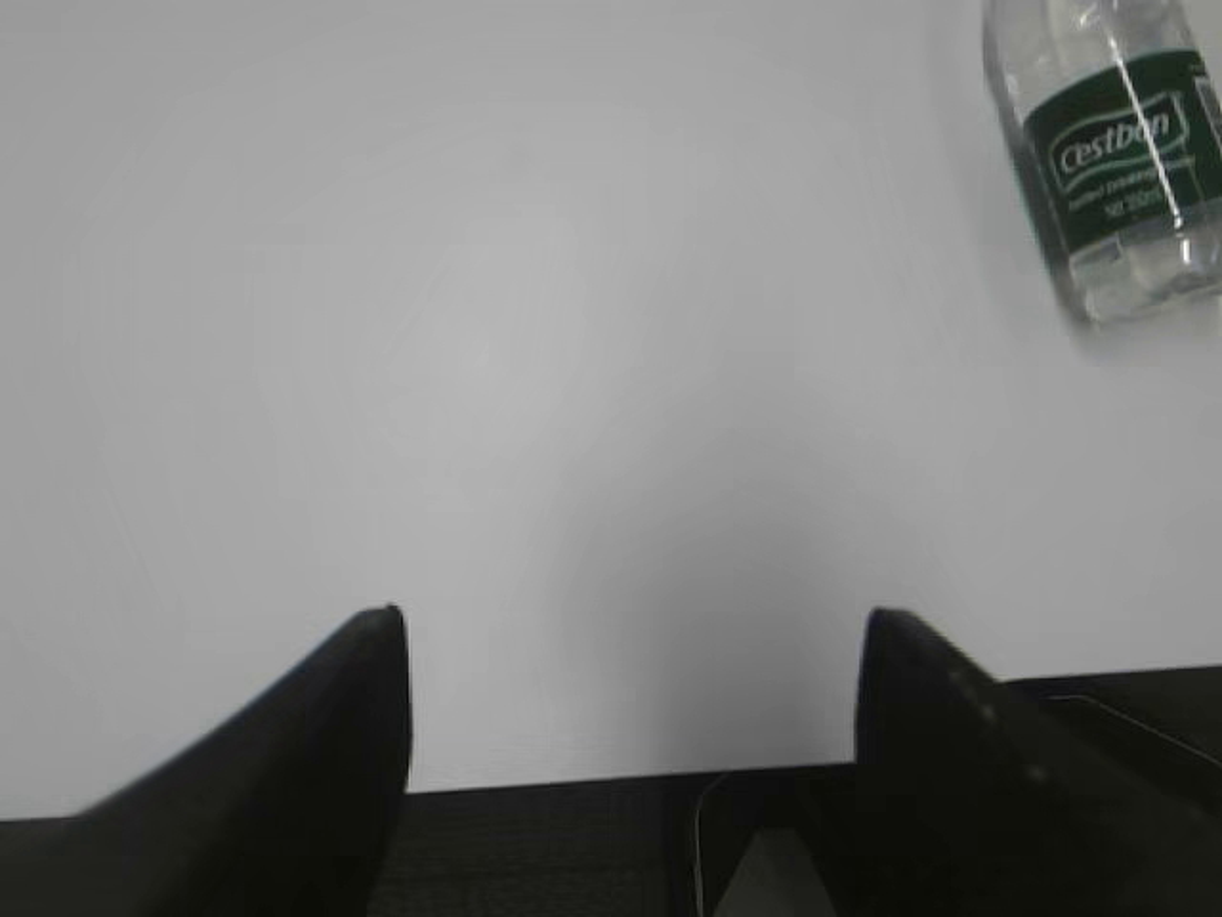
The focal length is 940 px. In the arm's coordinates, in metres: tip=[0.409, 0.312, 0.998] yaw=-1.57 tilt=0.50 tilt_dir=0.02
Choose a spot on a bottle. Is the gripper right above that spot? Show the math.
Bottle: at (1104, 85)
Spot straight below the gripper: (624, 595)
Offset right in the picture ≈ 0.159 m
Offset up in the picture ≈ 0.172 m
Picture right, in the arm's axes = (cos(yaw), sin(yaw)) = (cos(-1.57), sin(-1.57)) = (0.001, -1.000)
Picture up, in the arm's axes = (-sin(yaw), cos(yaw)) = (1.000, 0.001)
Move = offset right × picture right + offset up × picture up = 0.159 × (0.001, -1.000) + 0.172 × (1.000, 0.001) = (0.172, -0.159) m
Goal = tip + move = (0.409, 0.312) + (0.172, -0.159) = (0.581, 0.153) m
Length of the move = √(0.172² + (-0.159)²) = 0.234 m
Lined up (within 0.02 m)? 0.234 ≥ 0.02, so no
